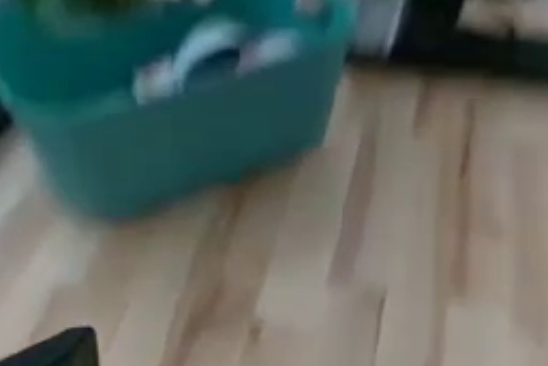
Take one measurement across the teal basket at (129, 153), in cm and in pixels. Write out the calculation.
Real size ≈ 24.2 cm
Edges: (13, 118), (345, 47)
Apparent size = √((345 − 13)² + (118 − 47)²) = 340 px
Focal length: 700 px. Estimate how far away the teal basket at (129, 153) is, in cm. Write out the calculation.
Depth = focal length × real size / apparent size = 700 × 24.2 / 340 = 49.8 cm
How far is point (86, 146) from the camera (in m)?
0.47
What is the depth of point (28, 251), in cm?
52.9
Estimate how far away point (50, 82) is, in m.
0.60
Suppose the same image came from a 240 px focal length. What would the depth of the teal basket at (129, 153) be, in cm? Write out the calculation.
Depth = focal length × real size / apparent size = 240 × 24.2 / 340 = 17.1 cm
